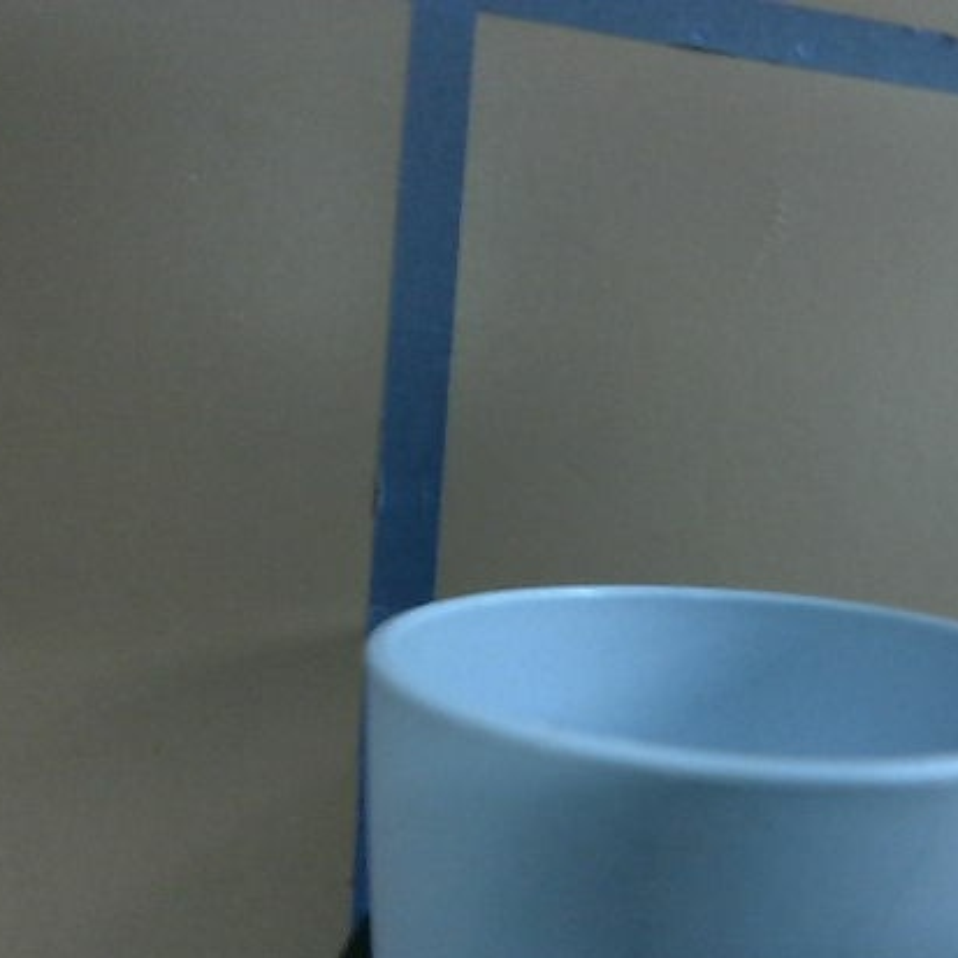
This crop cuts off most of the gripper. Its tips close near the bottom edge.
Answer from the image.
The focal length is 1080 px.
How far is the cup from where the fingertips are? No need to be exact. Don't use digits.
seven centimetres
